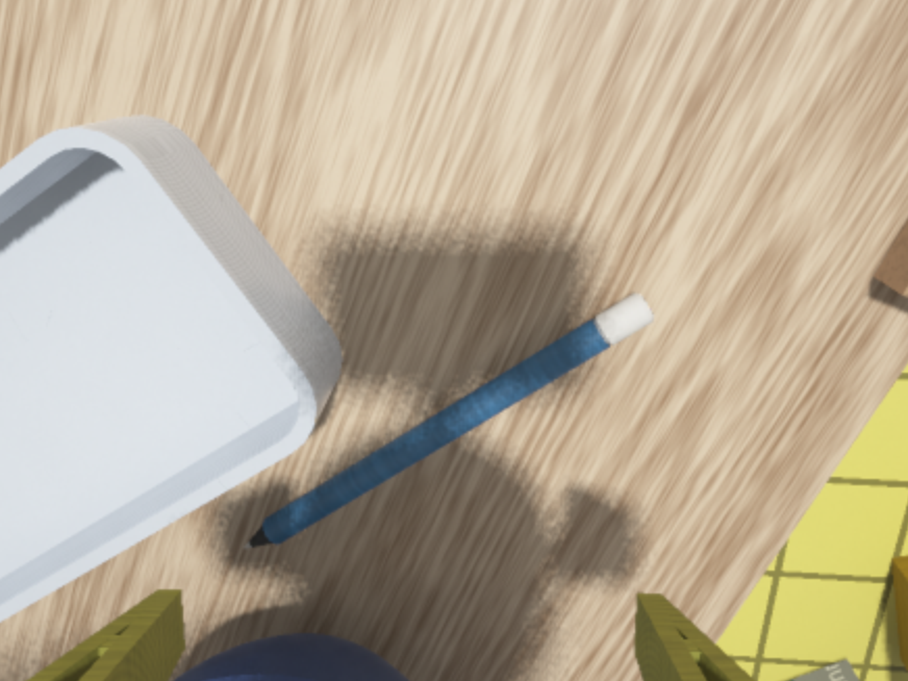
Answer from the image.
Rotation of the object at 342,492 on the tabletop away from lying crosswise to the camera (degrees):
35°
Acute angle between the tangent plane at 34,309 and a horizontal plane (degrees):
0°
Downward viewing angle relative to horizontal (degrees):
68°
